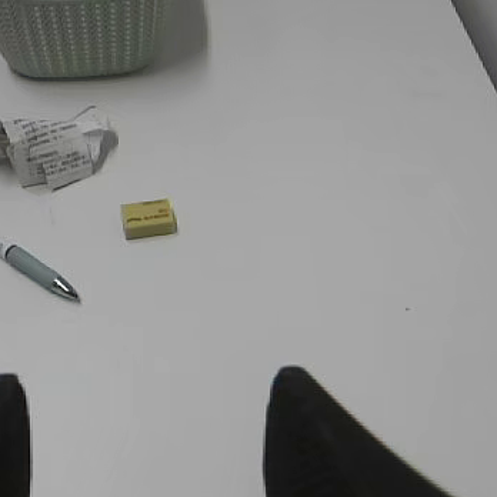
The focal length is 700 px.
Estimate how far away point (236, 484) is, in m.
0.34
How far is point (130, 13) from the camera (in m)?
0.49
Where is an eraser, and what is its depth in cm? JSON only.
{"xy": [146, 219], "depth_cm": 43.8}
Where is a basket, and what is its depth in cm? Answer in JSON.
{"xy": [86, 19], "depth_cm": 48.8}
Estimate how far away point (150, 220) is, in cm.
43.8
